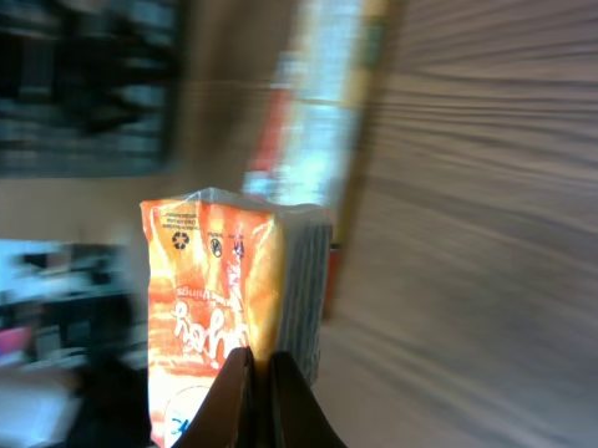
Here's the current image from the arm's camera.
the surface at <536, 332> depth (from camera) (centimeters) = 19.6
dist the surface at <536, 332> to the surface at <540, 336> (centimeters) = 0.2
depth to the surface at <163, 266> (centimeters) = 10.8
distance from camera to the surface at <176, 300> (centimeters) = 10.7
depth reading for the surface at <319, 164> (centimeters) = 28.5
